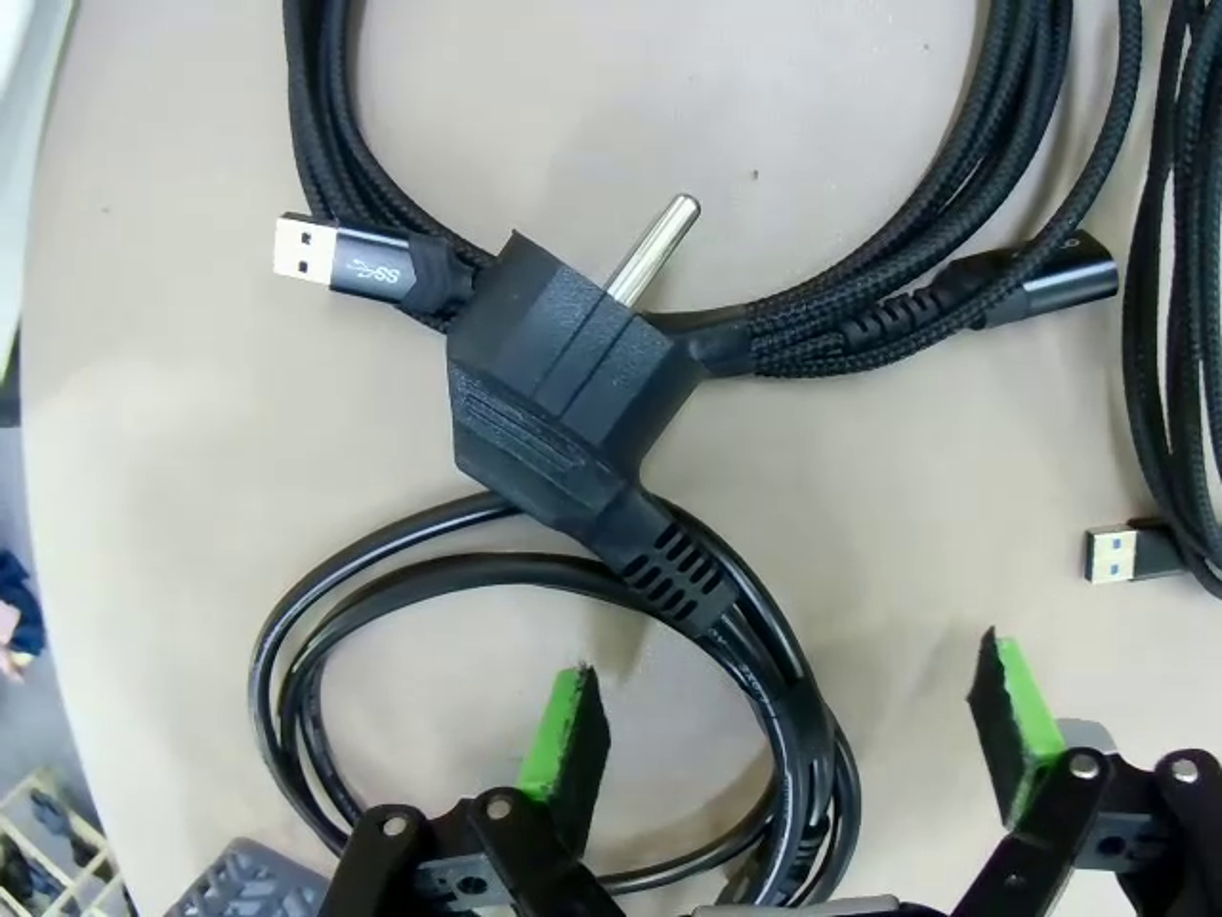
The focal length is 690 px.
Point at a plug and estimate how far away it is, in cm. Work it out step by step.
Pixel: (566, 383)
Edge pixels: (455, 438), (673, 417)
Apparent size = sqrt((673 - 455)^2 + (438 - 417)^2) = 219 px
True size: about 3.3 cm
Distance from the camera = focal length * true size / apparent size = 690 * 3.3 / 219 = 10.4 cm
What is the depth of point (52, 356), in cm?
16.9
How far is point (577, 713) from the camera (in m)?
0.120
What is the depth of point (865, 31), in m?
0.109
